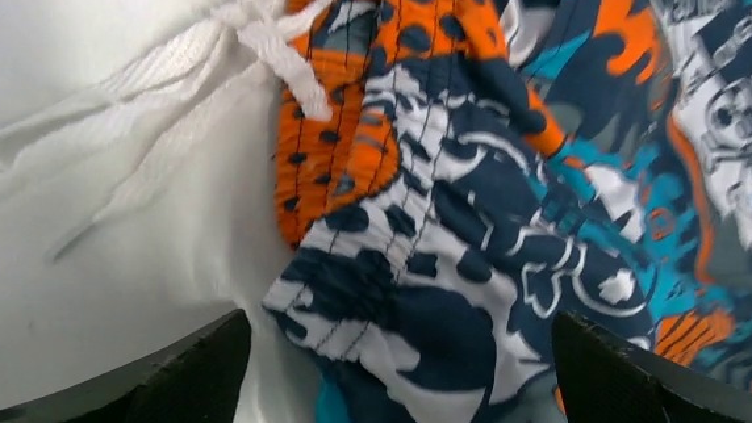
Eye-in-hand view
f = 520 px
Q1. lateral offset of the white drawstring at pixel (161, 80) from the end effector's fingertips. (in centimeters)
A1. 6.2 centimeters left.

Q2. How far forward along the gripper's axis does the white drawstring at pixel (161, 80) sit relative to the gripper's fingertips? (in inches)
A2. That'd be 1.7 inches.

